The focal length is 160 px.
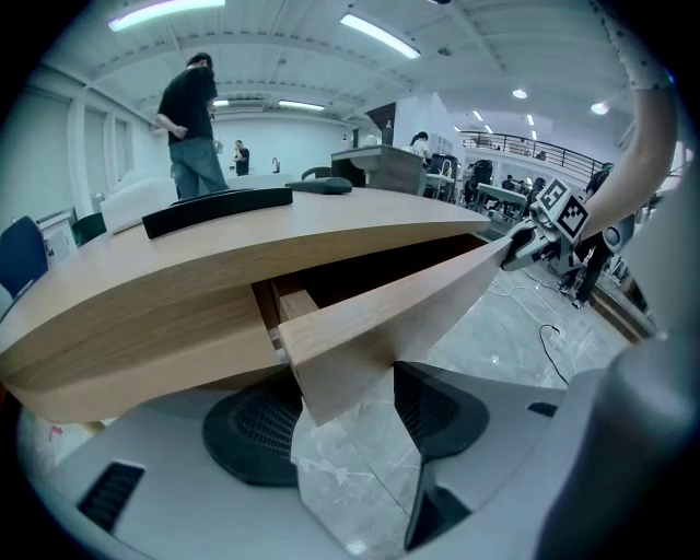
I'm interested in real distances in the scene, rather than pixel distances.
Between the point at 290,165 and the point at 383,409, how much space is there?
6093mm

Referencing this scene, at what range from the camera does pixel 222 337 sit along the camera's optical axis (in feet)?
0.32

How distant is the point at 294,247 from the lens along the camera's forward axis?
0.211ft

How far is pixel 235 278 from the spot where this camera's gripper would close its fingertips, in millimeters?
92

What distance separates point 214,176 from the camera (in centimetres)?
99.6

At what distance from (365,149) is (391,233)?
55.12 inches

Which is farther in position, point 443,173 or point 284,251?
point 443,173

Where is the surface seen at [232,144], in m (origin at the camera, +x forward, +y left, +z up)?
(3.334, 3.322, 3.937)

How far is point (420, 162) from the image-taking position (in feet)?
3.76

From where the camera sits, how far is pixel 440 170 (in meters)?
2.60

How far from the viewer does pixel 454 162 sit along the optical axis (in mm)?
2529

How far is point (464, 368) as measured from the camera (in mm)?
464

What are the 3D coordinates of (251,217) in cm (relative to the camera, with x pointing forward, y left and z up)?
(9.2, 6.2, 4.1)

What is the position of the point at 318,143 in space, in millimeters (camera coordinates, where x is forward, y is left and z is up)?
(4471, 969, 4552)

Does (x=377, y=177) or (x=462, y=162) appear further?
(x=462, y=162)

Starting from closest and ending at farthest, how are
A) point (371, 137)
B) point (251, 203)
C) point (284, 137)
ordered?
point (251, 203)
point (371, 137)
point (284, 137)

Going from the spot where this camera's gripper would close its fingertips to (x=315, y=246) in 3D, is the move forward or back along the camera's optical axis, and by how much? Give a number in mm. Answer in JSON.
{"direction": "back", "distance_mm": 41}

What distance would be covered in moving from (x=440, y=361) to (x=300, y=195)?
618 millimetres

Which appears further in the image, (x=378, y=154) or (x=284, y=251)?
(x=378, y=154)

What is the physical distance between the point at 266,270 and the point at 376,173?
53.28 inches

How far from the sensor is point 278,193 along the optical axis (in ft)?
0.40

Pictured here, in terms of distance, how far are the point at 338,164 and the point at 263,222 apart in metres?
1.83

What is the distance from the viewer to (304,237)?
6.5 cm

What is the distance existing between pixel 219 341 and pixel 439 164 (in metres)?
3.96

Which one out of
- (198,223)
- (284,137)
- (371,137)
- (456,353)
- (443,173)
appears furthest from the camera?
(284,137)

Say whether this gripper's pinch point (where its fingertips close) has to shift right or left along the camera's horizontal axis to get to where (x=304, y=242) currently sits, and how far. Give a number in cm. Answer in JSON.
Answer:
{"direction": "left", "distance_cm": 2.6}

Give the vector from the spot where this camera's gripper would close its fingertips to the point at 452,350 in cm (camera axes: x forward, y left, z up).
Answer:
(41.9, -37.7, -20.2)
